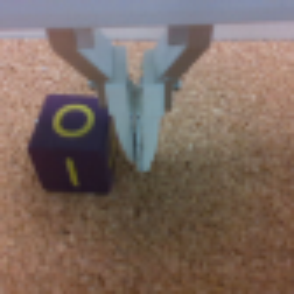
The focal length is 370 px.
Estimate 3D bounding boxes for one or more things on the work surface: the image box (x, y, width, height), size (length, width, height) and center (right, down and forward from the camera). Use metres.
1. dark purple cube: [28, 94, 84, 98], [0.037, 0.035, 0.035], [-0.034, -0.001, 0.188] m

